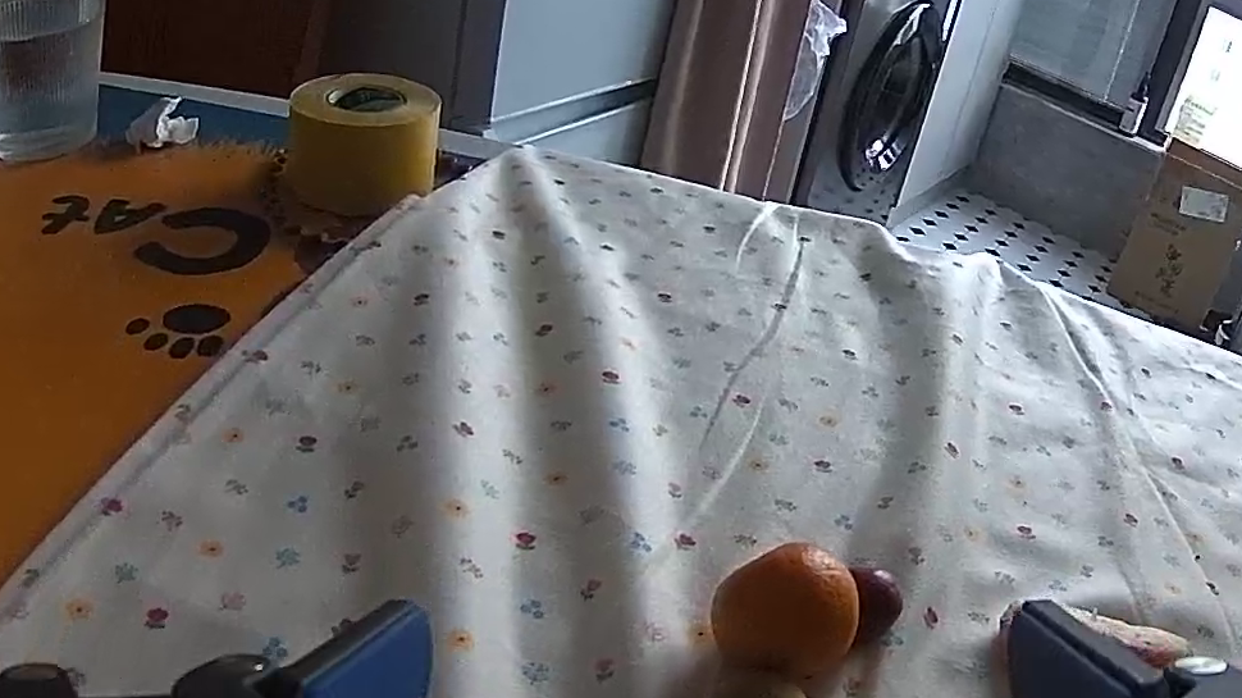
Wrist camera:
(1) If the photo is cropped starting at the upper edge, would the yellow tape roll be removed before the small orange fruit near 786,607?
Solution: yes
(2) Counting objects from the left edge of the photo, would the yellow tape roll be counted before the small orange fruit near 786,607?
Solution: yes
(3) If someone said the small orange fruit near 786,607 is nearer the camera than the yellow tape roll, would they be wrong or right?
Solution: right
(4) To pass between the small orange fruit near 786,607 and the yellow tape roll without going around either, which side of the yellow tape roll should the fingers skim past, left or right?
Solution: right
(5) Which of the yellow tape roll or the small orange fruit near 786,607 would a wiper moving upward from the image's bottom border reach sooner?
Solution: the small orange fruit
